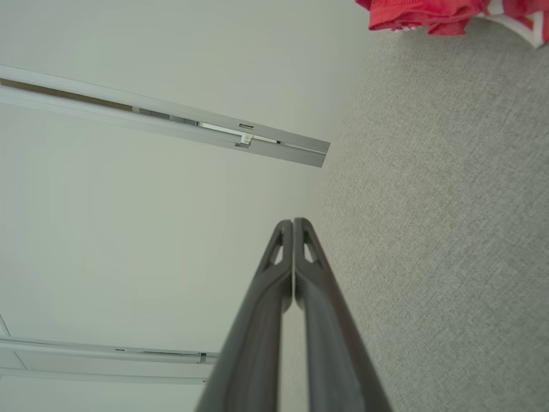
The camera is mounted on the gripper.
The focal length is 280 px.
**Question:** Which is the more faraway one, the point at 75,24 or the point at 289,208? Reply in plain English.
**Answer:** Ranking the point at 75,24 and the point at 289,208 by depth, the farther comes out as the point at 289,208.

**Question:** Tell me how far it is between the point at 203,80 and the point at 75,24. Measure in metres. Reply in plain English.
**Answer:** The real-world distance between the point at 203,80 and the point at 75,24 is approximately 0.278 metres.

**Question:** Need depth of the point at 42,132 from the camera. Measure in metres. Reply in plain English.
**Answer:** Looking through the camera, the point at 42,132 is about 0.702 metres away.

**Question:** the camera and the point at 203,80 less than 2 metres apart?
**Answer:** yep

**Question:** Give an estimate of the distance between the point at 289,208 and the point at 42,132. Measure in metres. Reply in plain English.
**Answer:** Straight-line distance, the point at 289,208 to the point at 42,132: 0.672 metres.

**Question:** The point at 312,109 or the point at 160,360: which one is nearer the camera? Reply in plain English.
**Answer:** The point at 312,109 and the point at 160,360 differ in depth, and the closer of them is the point at 312,109.

